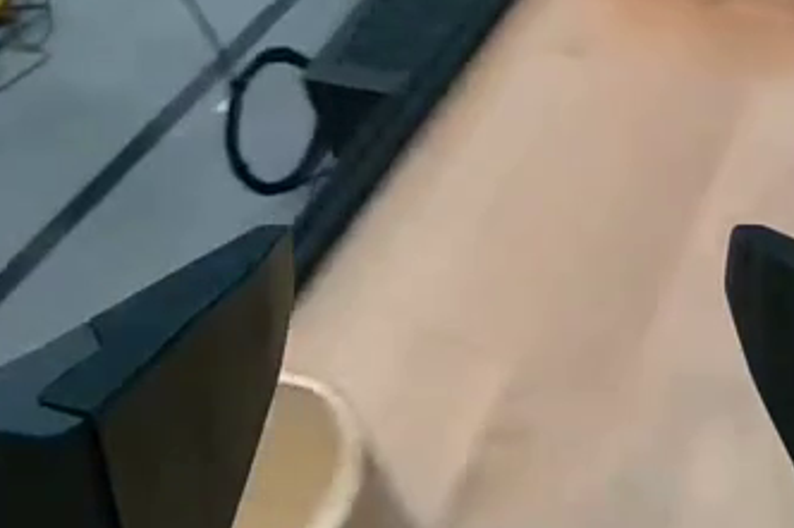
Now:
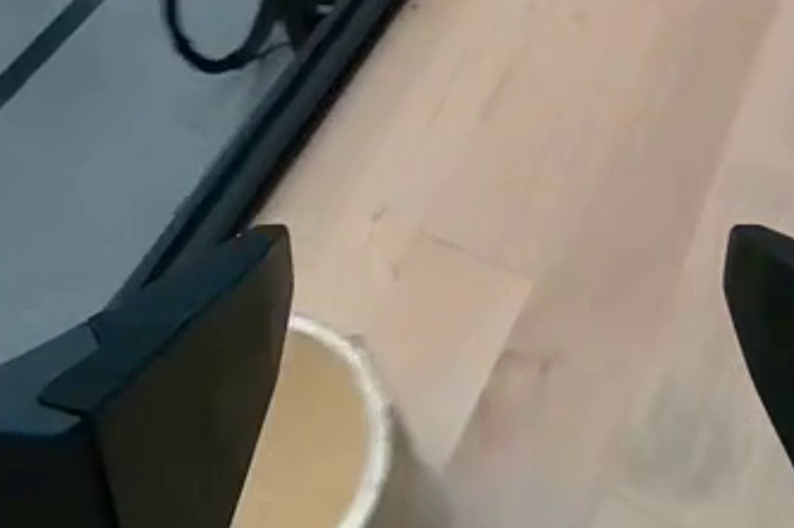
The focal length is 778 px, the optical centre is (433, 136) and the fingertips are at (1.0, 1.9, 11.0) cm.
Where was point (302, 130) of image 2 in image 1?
[330, 239]
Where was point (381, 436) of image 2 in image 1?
[350, 460]
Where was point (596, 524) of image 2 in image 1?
out of view
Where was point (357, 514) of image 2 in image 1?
[327, 523]
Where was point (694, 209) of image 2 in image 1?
[654, 303]
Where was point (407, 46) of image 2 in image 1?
[419, 168]
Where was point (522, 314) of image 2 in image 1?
[502, 394]
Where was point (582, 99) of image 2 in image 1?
[563, 212]
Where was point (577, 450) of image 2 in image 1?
[546, 513]
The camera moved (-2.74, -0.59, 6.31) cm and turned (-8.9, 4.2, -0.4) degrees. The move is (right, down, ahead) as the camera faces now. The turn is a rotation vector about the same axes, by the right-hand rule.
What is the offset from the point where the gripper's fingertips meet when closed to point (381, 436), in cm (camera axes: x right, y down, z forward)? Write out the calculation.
Match in image 1: (350, 460)
Lens distortion: small
Without the rotation = (350, 460) rotated by (8.9, -4.2, 0.4) degrees = (296, 328)
Parallax in y = 328 - 436 = -108 px
Pixels from centre = 328 - 136 = 192 px
Depth = (focal length * move down - pixels from centre * move ahead) / parallax = (778 * (-0.59) - 192 * 6.31) / (-108) = (-459.02 - 1211.52) / (-108) = -1670.54 / (-108) = 15.5 cm
Right of the camera = (x - centre x) * depth / focal length = (381 - 433) * 15.5 / 778 = -1.0 cm
Down from the camera = (y - centre y) * depth / focal length = (436 - 136) * 15.5 / 778 = 6.0 cm
From the fingertips = (right, down, depth) - fingertips = (-1.0, 6.0, 15.5) - (1.0, 1.9, 11.0) = (-2.0, 4.1, 4.5) cm
Between the fingers? no
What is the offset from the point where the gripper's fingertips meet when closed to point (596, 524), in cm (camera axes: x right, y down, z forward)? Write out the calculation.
Match in image 1: out of view, so can't triangulate
Estimated depth ~ 23.7 cm
Right of the camera = (x - centre x) * depth / focal length = (596 - 433) * 23.7 / 778 = 5.0 cm
Down from the camera = (y - centre y) * depth / focal length = (524 - 136) * 23.7 / 778 = 11.8 cm
From the fingertips = (right, down, depth) - fingertips = (5.0, 11.8, 23.7) - (1.0, 1.9, 11.0) = (4.0, 9.9, 12.7) cm
Between the fingers? no
